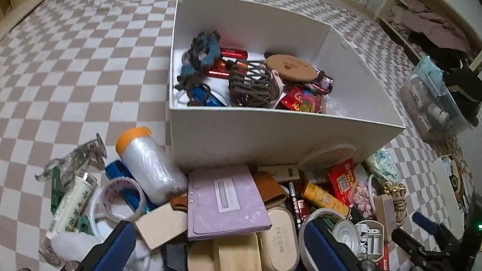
* **the lilac card at column 225, row 204 width across (m):** 0.065
* **camera range to the round wooden lid at column 292, row 68 (m):** 0.323
